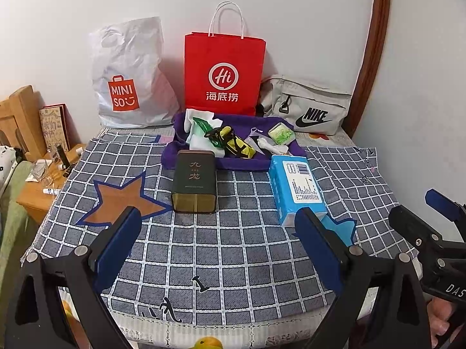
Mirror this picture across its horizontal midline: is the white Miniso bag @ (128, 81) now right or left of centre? left
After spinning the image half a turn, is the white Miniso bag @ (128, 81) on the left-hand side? no
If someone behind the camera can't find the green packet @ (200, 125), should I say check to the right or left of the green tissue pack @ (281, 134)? left
